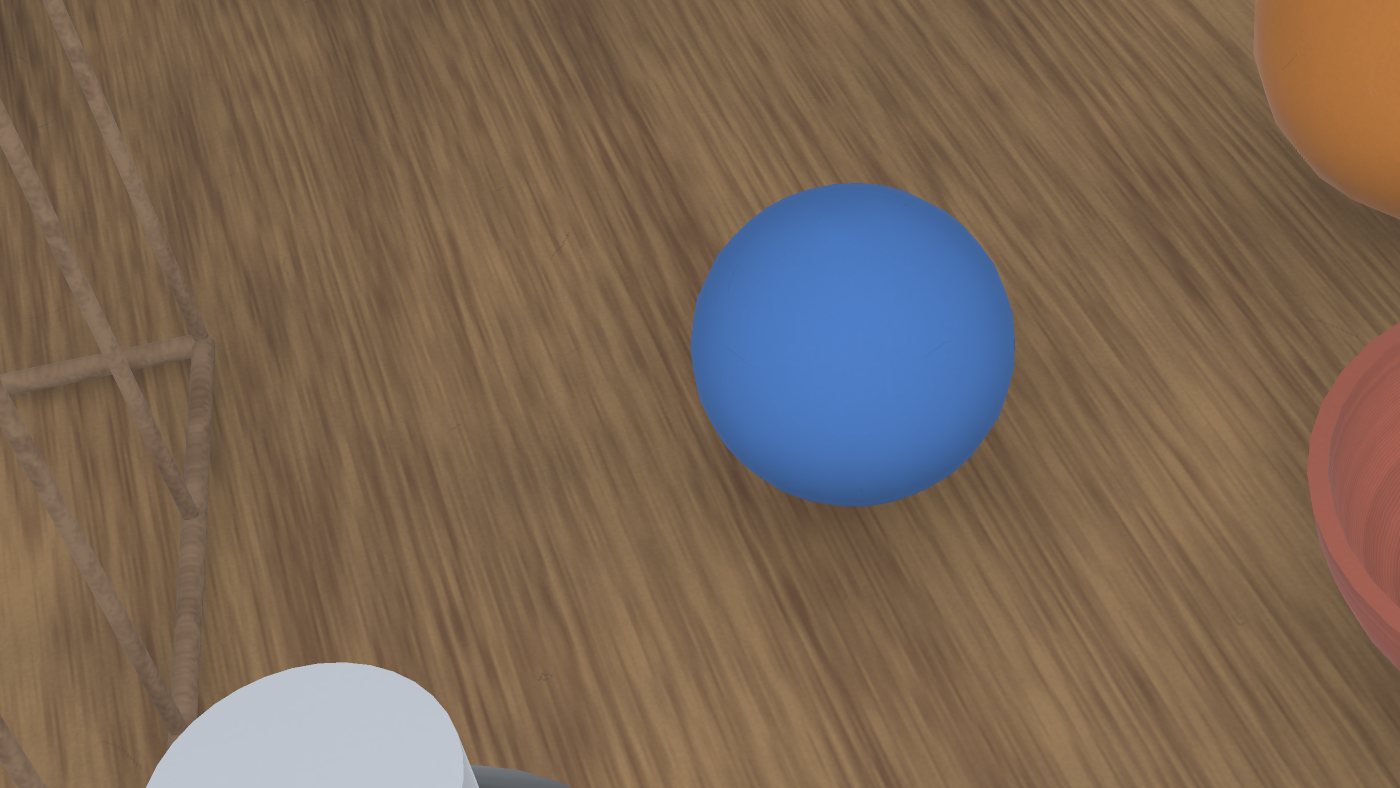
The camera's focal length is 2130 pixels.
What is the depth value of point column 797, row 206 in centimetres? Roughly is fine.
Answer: I'd say 35 centimetres.
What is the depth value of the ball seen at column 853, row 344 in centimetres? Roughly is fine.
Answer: I'd say 33 centimetres.
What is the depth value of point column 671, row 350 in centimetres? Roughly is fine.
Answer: I'd say 41 centimetres.
